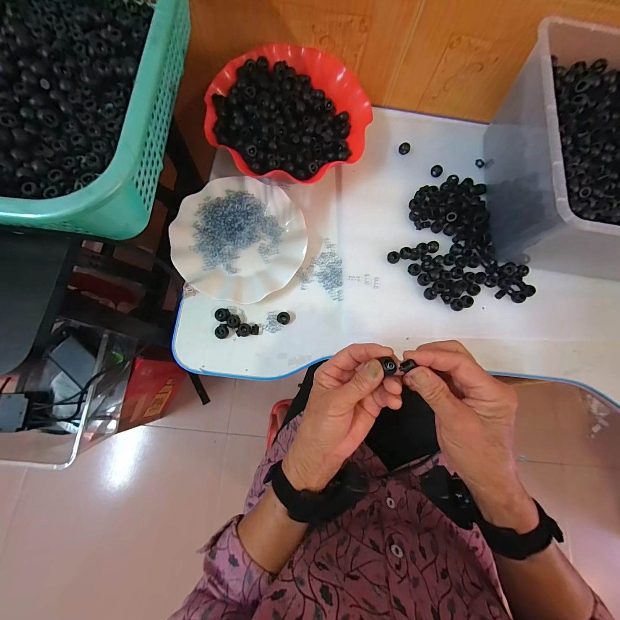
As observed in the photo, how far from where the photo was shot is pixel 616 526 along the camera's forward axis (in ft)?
3.23

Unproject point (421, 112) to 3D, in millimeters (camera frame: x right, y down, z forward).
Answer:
(201, -356, 490)

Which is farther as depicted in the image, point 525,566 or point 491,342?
point 491,342

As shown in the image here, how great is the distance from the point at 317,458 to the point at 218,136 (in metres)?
0.43

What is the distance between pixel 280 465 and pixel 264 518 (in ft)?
0.17

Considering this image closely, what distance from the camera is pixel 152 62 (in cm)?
21.9

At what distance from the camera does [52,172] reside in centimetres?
27.8

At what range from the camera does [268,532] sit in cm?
28.0

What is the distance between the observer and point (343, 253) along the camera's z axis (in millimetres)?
407

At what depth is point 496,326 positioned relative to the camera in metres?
0.40

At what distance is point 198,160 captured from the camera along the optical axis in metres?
0.56

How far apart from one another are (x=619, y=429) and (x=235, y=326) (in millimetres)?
1485

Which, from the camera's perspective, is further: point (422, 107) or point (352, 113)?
point (422, 107)

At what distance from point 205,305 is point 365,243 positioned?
9.72 inches

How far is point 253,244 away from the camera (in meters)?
0.40

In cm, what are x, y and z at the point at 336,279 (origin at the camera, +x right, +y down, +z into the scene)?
(3.8, -4.4, 39.7)

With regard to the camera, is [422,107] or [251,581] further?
[422,107]

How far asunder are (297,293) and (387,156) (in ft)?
0.90

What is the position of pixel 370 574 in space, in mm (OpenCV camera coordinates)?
(57, 250, 258)

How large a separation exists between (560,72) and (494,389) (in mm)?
457

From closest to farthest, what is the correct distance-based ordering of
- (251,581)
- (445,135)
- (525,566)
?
(525,566), (251,581), (445,135)

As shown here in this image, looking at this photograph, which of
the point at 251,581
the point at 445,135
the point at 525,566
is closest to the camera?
the point at 525,566

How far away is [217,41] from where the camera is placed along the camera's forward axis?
1.324 feet
